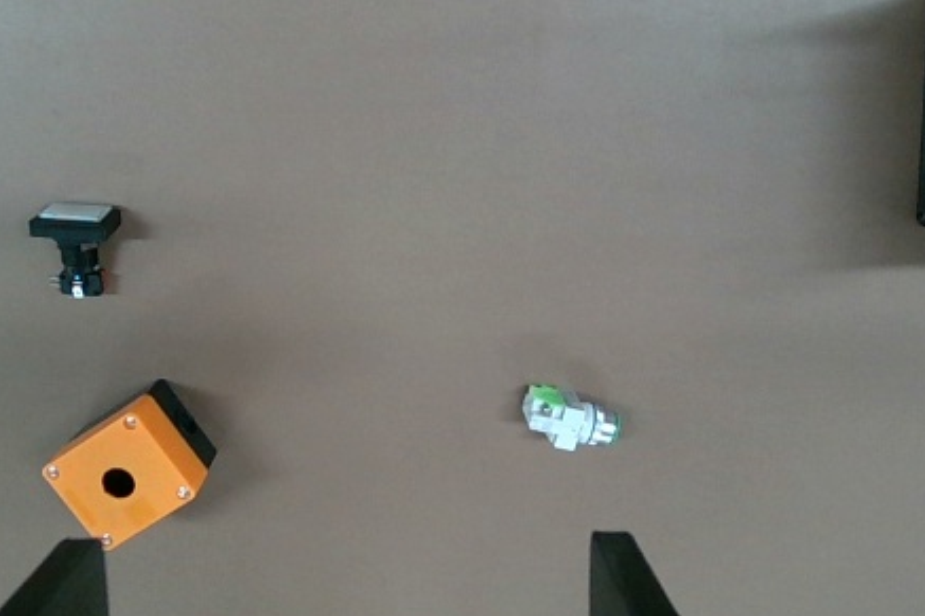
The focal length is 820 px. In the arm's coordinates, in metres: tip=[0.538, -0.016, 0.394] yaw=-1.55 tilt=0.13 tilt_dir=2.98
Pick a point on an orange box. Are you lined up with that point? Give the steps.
Orange box: pixel (136, 466)
Where the gripper would land: (402, 211)
Offset right in the picture ≈ -0.173 m
Offset up in the picture ≈ -0.151 m
Picture right, in the arm's axes = (cos(yaw), sin(yaw)) = (cos(-1.55), sin(-1.55)) = (0.021, -1.000)
Picture up, in the arm's axes = (-sin(yaw), cos(yaw)) = (1.000, 0.021)
Move = offset right * picture right + offset up * picture up = -0.173 * (0.021, -1.000) + (-0.151) * (1.000, 0.021) = (-0.155, 0.170) m
New position = tip + move = (0.538, -0.016) + (-0.155, 0.170) = (0.383, 0.154) m
Length of the move = sqrt((-0.155)^2 + 0.170^2) = 0.230 m
Lined up (within 0.02 m)? 0.230 >= 0.02, so no
